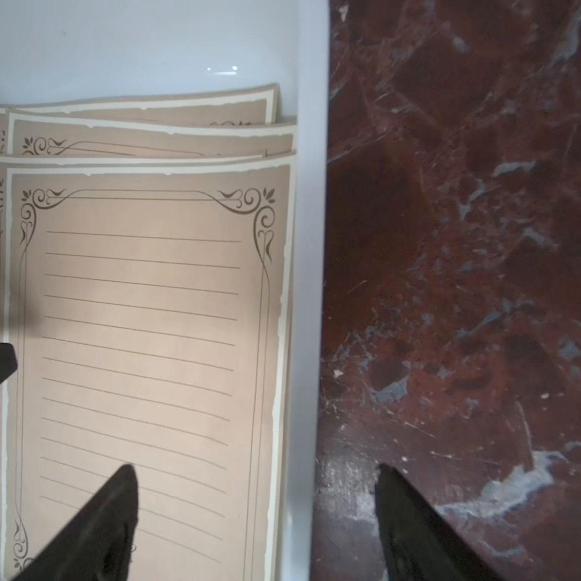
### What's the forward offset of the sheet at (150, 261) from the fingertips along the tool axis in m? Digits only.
0.102

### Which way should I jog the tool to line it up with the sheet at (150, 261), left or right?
left

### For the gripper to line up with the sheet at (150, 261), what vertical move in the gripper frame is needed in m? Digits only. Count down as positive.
-0.023

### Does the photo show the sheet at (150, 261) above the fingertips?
yes

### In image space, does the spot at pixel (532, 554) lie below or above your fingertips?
below

